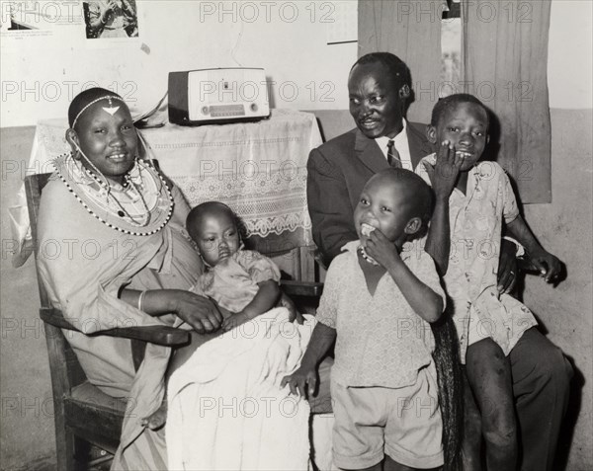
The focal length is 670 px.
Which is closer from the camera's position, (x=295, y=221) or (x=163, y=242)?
(x=163, y=242)

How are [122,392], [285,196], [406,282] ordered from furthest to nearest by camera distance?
[285,196], [122,392], [406,282]

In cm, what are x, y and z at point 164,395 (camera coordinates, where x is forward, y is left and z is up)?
(227, 45, -55)

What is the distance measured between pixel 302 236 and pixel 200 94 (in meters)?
0.94

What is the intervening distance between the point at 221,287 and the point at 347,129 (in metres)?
1.82

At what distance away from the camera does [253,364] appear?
220cm

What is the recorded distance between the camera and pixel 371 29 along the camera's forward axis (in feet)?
11.1

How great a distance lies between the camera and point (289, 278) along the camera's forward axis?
4043 mm

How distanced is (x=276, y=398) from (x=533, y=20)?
189 centimetres

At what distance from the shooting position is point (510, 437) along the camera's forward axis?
7.61 feet

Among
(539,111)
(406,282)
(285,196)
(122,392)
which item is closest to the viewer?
(406,282)

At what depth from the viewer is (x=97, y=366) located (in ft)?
8.07

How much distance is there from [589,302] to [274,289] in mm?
1457

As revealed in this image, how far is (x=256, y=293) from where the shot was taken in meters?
2.45

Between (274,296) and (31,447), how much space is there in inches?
71.2

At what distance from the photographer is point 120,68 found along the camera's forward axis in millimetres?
3549

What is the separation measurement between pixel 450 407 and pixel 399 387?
0.32 m

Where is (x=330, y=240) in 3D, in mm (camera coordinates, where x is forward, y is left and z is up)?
(2660, -136, -20)

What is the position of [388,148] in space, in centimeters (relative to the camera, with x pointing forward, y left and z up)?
(274, -38, 36)

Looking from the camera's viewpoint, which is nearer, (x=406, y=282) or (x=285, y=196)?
(x=406, y=282)

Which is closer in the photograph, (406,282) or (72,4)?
(406,282)

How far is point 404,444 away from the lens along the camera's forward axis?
2.06 metres

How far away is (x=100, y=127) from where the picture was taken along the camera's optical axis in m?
2.42
